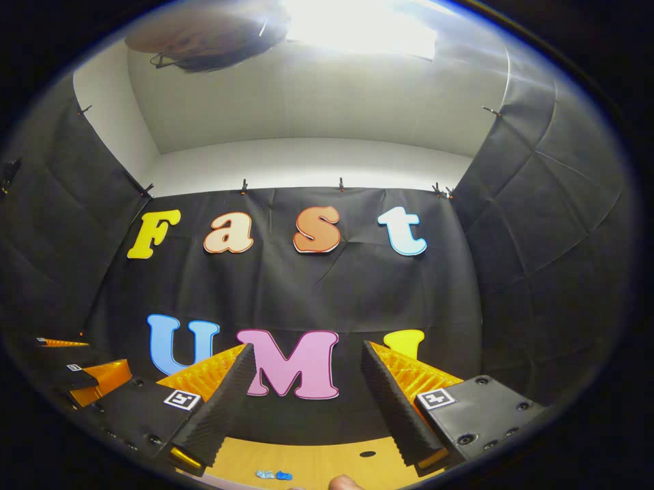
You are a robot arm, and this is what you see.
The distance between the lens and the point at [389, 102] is 72.1 in.
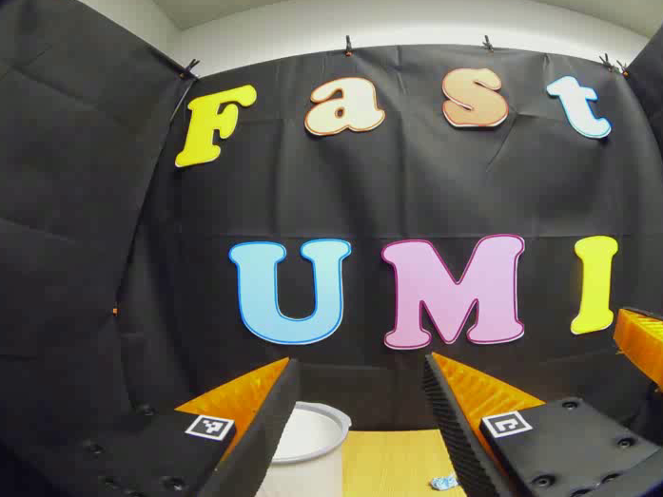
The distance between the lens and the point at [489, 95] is 26.1 in.
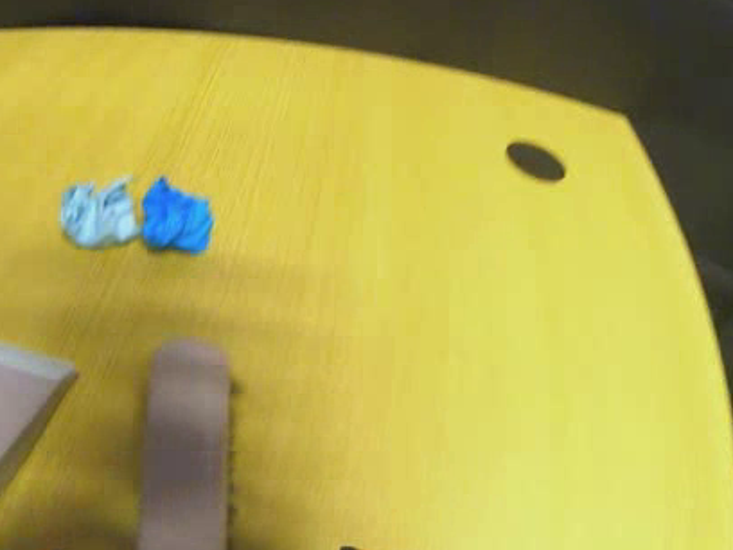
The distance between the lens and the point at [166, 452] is 8.7 in.
